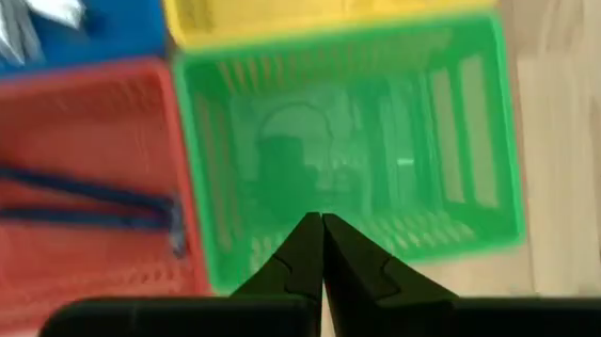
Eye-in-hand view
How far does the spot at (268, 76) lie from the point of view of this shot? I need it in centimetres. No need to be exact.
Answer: 18 cm
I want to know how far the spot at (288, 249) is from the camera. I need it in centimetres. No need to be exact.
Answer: 8 cm
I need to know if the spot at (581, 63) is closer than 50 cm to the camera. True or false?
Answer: True
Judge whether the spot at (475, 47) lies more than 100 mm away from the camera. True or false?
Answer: True
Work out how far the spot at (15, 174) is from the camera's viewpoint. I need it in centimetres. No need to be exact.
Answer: 19 cm
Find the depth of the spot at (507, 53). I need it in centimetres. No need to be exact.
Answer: 22 cm
